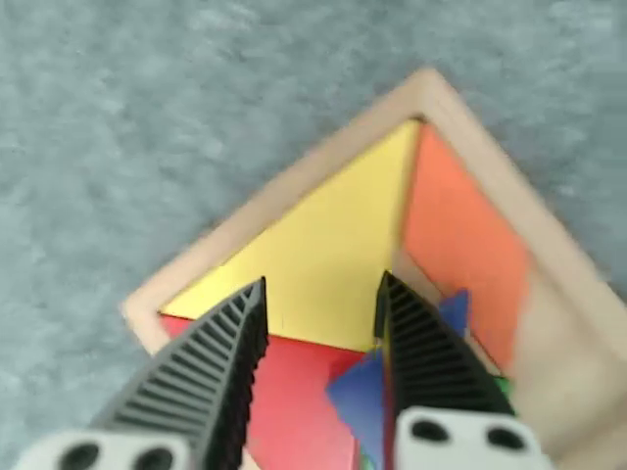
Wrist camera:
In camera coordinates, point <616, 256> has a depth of 4.7in.
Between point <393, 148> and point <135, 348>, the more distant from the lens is point <135, 348>.
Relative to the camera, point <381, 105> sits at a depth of 4.7in.
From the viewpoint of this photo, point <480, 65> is 4.8in away.
